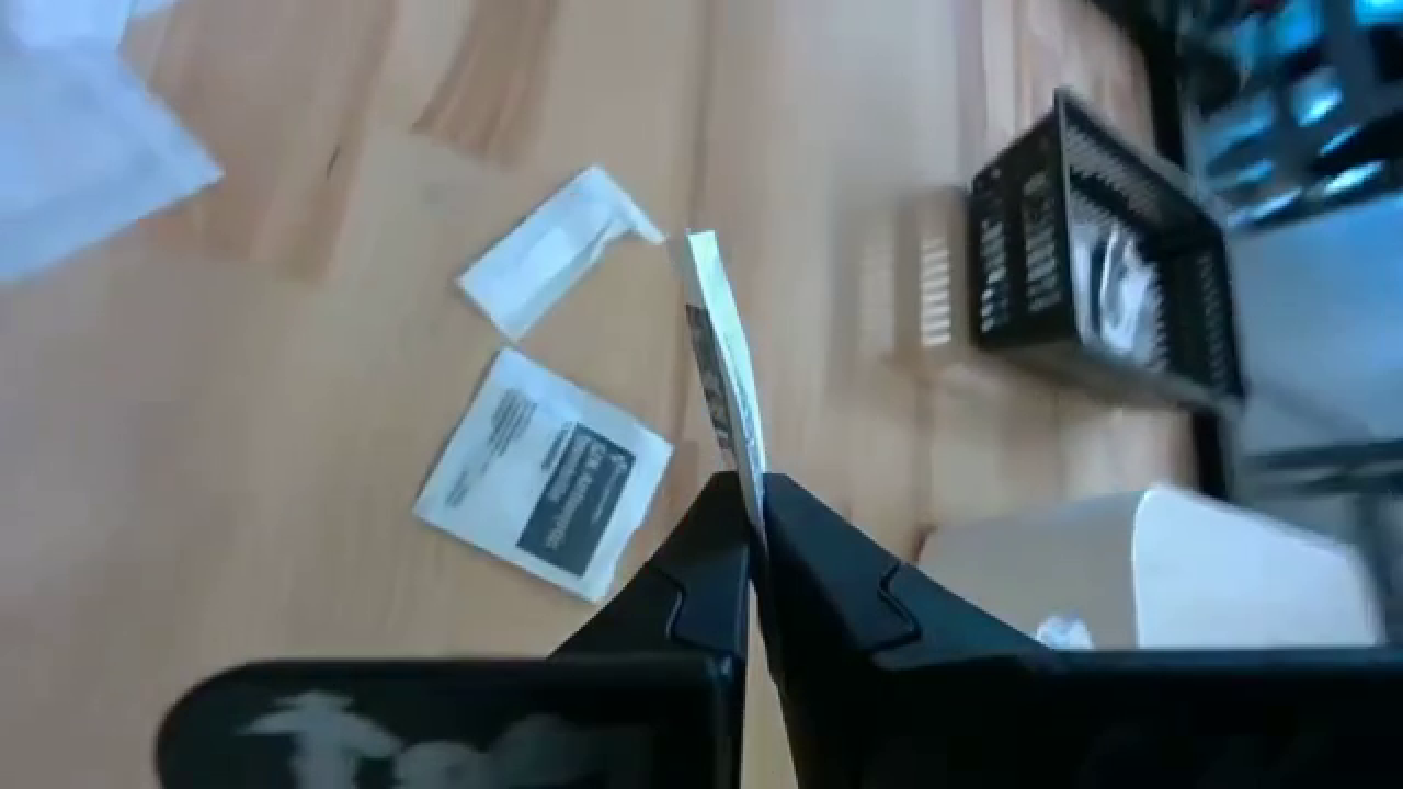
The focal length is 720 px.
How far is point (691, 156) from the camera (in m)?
0.240
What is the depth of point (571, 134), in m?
0.215
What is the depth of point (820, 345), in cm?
25.7
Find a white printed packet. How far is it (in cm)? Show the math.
Location: (553, 463)
Endpoints: (457, 429), (642, 522)
Span in the image = √((642 - 457)² + (522 - 429)²) = 207 px
True span ≈ 5.6 cm
Distance = focal length × true span / span in the image = 720 × 5.6 / 207 = 19.5 cm
